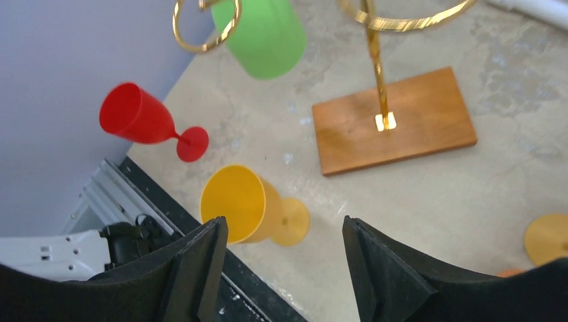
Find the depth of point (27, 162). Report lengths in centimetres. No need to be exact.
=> 52 centimetres
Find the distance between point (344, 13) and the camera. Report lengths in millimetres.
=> 534 millimetres
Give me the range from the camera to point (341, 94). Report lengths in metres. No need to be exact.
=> 0.49 metres
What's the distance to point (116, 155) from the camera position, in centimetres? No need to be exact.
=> 64 centimetres
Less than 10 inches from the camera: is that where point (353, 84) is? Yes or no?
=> No
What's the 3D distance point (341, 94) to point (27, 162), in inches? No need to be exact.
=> 23 inches
